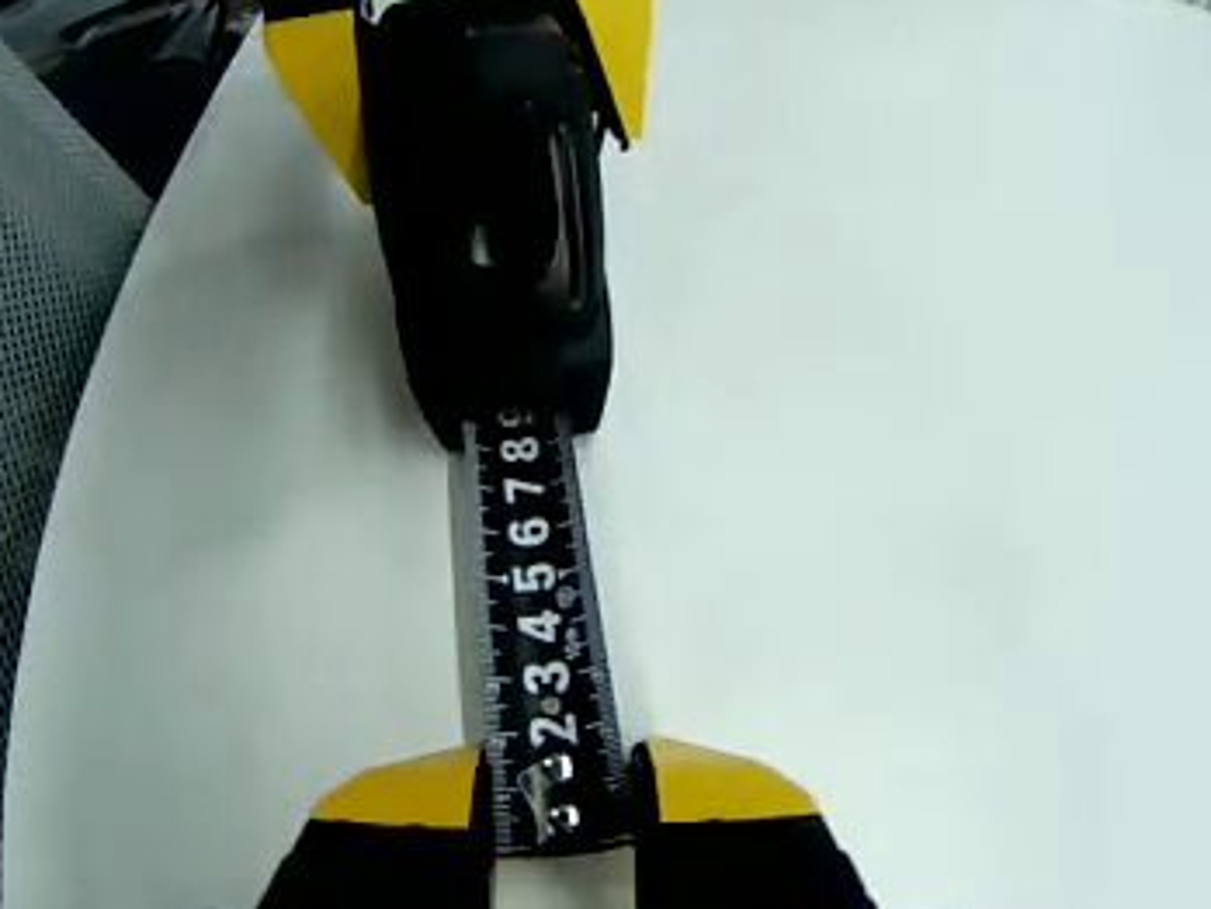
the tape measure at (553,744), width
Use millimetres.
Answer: 21 millimetres.
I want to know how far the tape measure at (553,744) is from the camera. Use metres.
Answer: 0.115 metres.
